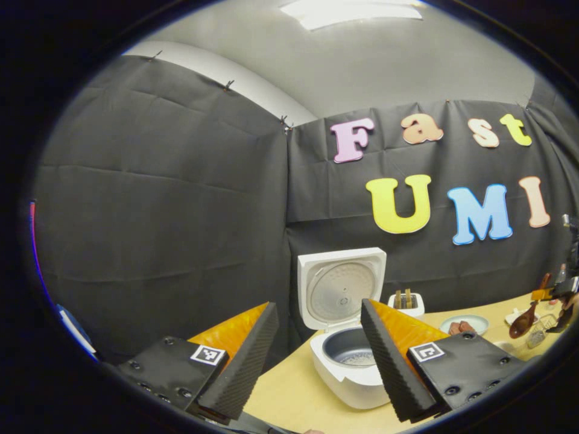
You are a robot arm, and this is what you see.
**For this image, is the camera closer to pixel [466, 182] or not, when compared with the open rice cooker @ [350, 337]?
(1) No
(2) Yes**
1

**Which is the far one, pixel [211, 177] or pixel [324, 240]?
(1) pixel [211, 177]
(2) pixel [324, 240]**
2

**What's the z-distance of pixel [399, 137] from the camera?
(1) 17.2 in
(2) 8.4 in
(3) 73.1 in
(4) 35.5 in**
4

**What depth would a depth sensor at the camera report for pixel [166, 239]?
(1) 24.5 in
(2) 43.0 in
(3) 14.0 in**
1

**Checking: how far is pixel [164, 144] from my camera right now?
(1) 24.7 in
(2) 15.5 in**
1

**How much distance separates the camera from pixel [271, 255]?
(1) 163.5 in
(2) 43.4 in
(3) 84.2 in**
2

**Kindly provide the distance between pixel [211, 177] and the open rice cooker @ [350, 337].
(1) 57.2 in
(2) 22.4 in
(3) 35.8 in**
3

